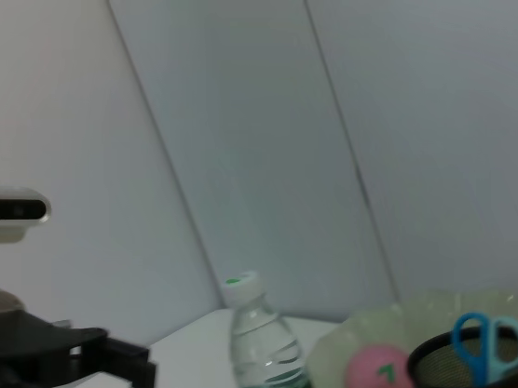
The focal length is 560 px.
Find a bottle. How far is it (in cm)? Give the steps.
Location: (265, 354)
Opposite edges: (234, 375), (302, 353)
Apparent size = sqrt((302 - 234)^2 + (375 - 353)^2) = 71 px
True size: about 5.8 cm
Depth = focal length * true size / apparent size = 560 * 5.8 / 71 = 45.7 cm
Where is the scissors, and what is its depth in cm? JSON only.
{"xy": [489, 369], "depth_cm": 37.1}
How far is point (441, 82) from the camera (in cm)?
53.9
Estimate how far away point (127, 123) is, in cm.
95.0
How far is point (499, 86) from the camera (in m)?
0.495
